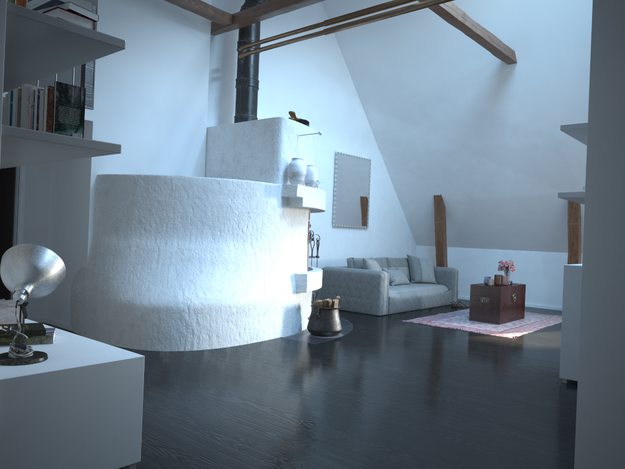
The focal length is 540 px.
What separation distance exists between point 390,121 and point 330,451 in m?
7.09

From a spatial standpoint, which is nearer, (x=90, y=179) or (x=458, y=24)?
(x=90, y=179)

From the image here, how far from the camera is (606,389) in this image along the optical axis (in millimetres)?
2125

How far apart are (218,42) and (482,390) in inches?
202

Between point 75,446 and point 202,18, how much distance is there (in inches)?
212

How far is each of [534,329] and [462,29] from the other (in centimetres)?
374

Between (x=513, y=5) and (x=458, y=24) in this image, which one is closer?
(x=458, y=24)

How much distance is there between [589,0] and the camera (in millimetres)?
6349

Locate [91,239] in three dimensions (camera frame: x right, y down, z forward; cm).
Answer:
(-220, 5, 539)

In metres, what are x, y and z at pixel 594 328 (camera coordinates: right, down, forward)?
(1.16, 0.38, 2.22)

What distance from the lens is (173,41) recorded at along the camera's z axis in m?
6.05

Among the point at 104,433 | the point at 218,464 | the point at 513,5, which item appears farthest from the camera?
the point at 513,5

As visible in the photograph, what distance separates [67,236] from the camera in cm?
565

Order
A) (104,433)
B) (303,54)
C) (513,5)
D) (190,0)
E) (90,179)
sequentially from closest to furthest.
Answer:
(104,433)
(90,179)
(190,0)
(513,5)
(303,54)

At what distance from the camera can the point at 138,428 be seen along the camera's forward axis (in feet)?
7.86

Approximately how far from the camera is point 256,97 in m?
6.63

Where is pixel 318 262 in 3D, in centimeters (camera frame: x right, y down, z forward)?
(10, 44, 839)

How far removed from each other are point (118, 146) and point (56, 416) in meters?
1.11

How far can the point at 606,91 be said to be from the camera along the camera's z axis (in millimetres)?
2201

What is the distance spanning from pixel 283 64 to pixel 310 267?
9.60 ft

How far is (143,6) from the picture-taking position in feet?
18.9

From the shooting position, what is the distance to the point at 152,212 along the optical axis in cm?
520
